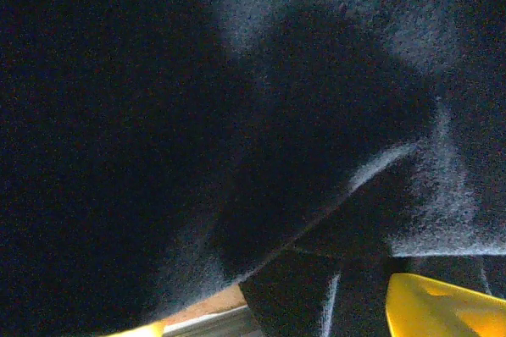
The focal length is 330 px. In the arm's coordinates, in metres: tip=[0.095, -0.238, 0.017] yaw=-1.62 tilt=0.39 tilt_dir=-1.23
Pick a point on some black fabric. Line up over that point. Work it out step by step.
Black fabric: pixel (394, 82)
Where the gripper would land: (275, 290)
Gap right in the picture ≈ 0.025 m
Gap up in the picture ≈ 0.057 m
Picture right, in the arm's axes = (cos(yaw), sin(yaw)) = (cos(-1.62), sin(-1.62)) = (-0.049, -0.999)
Picture up, in the arm's axes = (-sin(yaw), cos(yaw)) = (0.999, -0.049)
Move = gap right × picture right + gap up × picture up = 0.025 × (-0.049, -0.999) + 0.057 × (0.999, -0.049) = (0.056, -0.028) m
New position = tip + move = (0.095, -0.238) + (0.056, -0.028) = (0.151, -0.266) m
Length of the move = √(0.056² + (-0.028)²) = 0.063 m
Lined up already (within 0.02 m)? 0.063 ≥ 0.02, so no
